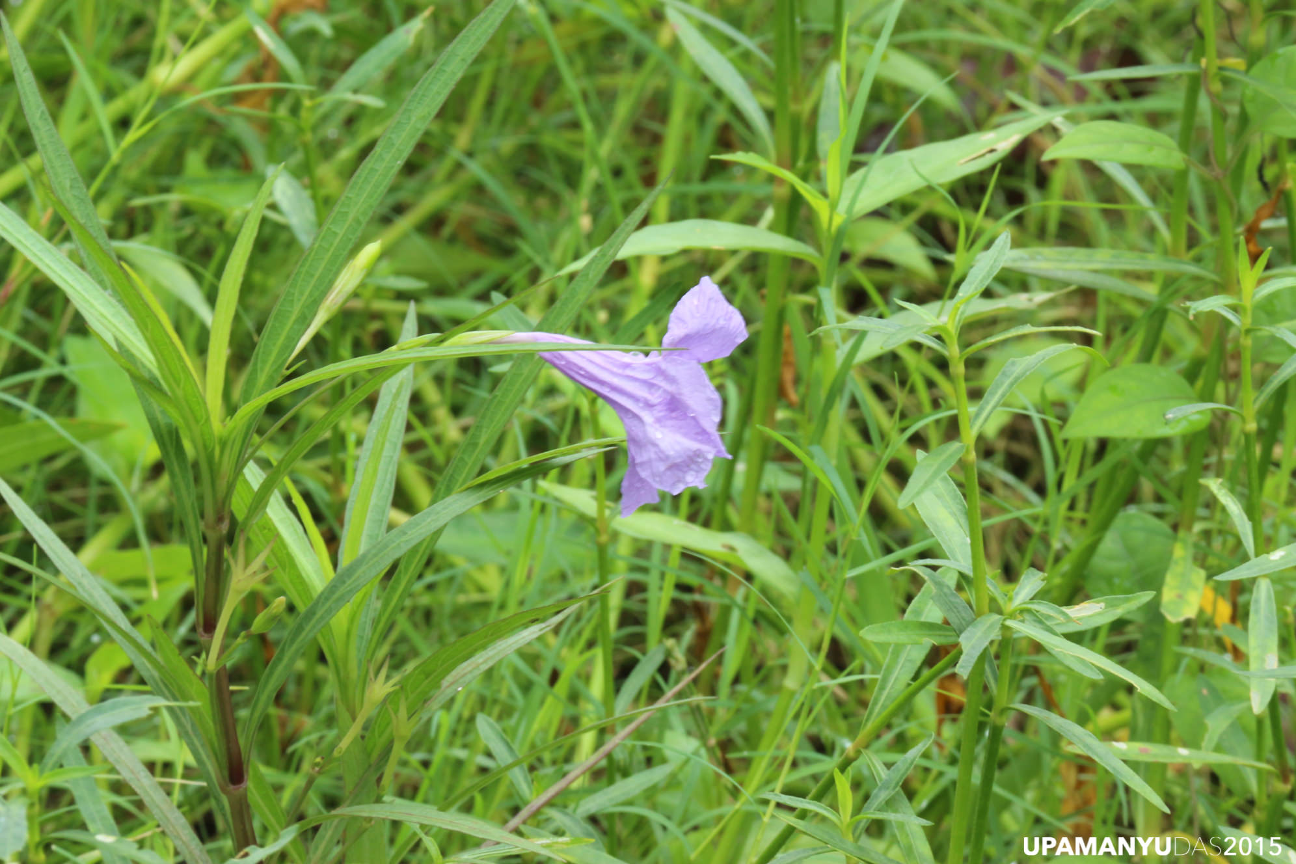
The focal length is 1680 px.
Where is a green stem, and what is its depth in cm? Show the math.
Location: (222, 687)
Edges: (209, 518), (240, 850)
Size in the image = sqrt((240 - 209)**2 + (850 - 518)**2) = 333 px
Real size ~ 6.0 cm
Distance from the camera = focal length * real size / size in the image = 1680 * 6.0 / 333 = 30.3 cm
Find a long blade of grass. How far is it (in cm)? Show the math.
Location: (507, 405)
Edges: (378, 630), (658, 187)
Size in the image = sqrt((658 - 378)**2 + (630 - 187)**2) = 524 px
Real size ~ 10.0 cm
Distance from the camera = focal length * real size / size in the image = 1680 * 10.0 / 524 = 32.1 cm
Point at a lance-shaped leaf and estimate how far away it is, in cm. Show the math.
Location: (1095, 751)
Edges: (1017, 704), (1169, 809)
Size in the image = sqrt((1169 - 1017)**2 + (809 - 704)**2) = 185 px
Real size ~ 3.4 cm
Distance from the camera = focal length * real size / size in the image = 1680 * 3.4 / 185 = 30.9 cm
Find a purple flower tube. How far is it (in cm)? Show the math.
Location: (661, 393)
Edges: (643, 504), (705, 276)
Size in the image = sqrt((705 - 643)**2 + (504 - 276)**2) = 236 px
Real size ~ 4.3 cm
Distance from the camera = focal length * real size / size in the image = 1680 * 4.3 / 236 = 30.6 cm
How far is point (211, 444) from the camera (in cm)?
29.1
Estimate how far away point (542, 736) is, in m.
0.435
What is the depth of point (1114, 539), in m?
0.425
